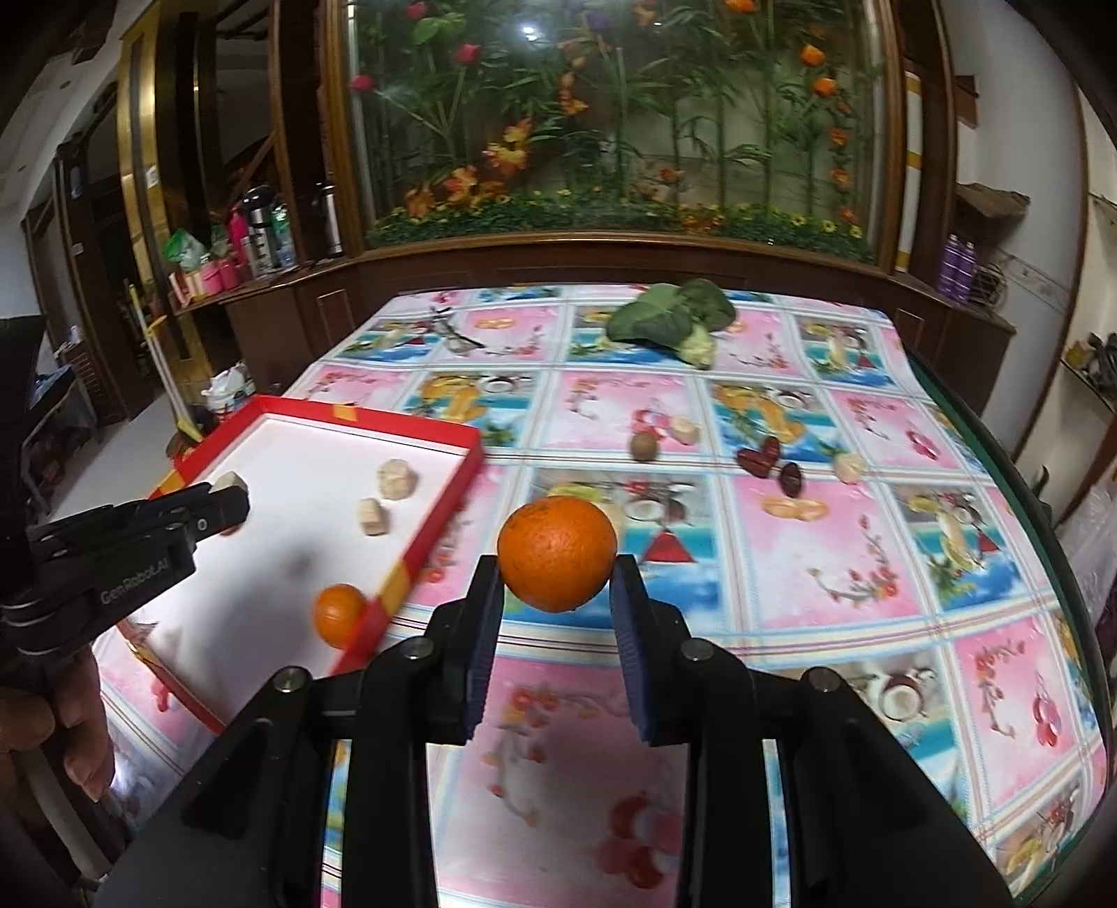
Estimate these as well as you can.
1. To get the green leafy vegetable over to the orange at (556, 553), would it have to move closer to the camera or farther from the camera?
Closer.
2. To place the orange at (556, 553) at the green leafy vegetable, would a person move it down or up in the picture?
Up.
3. Which way, left or right, should the green leafy vegetable be dragged across the image to reach the tray at (291, 513)?
Left.
4. I'm trying to figure out the layout here. Is the tray at (291, 513) on the left or the right of the orange at (556, 553) in the photo?
Left.
5. If you use the kiwi as a reference, is the tray at (291, 513) on the left or the right in the photo?
Left.
6. Is the orange at (556, 553) under 8 cm wide?
Yes.
7. depth check: moving the orange at (556, 553) to the tray at (291, 513), does it go closer to the camera or farther from it?
Farther.
